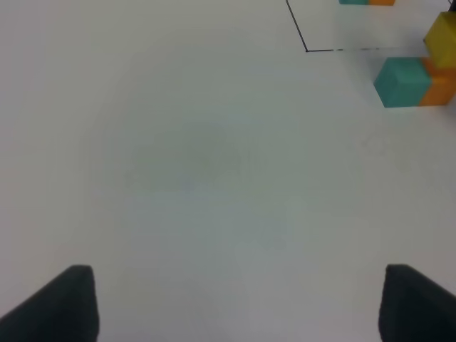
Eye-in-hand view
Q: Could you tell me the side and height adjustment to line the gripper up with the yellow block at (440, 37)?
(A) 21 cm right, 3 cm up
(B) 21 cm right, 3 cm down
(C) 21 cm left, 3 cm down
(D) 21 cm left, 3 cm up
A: (A) 21 cm right, 3 cm up
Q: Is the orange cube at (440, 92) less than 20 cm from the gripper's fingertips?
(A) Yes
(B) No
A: (B) No
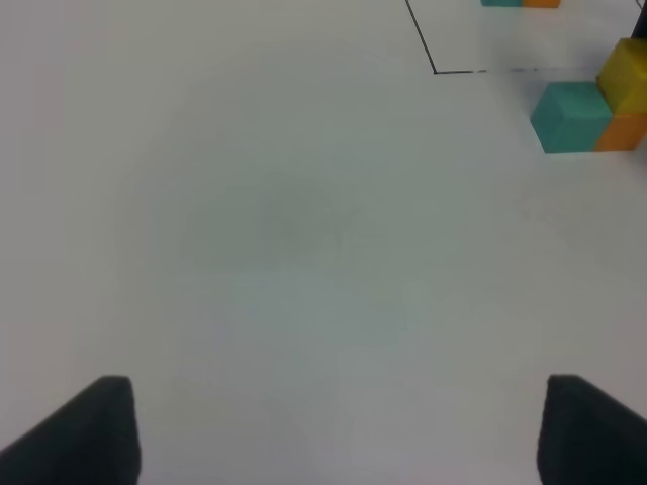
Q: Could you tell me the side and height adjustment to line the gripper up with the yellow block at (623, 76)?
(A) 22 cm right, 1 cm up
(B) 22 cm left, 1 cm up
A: (A) 22 cm right, 1 cm up
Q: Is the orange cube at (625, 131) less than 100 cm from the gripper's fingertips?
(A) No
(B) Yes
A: (B) Yes
